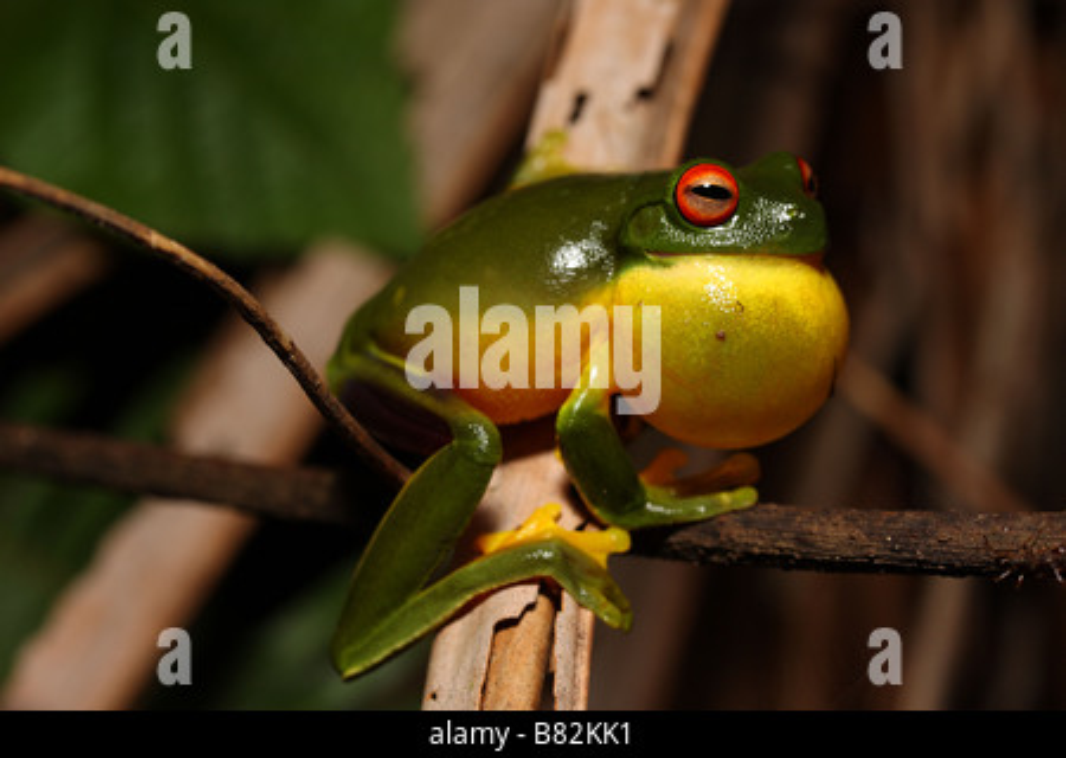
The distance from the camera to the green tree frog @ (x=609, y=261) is 16 centimetres.
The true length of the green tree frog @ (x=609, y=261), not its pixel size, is 6 centimetres.
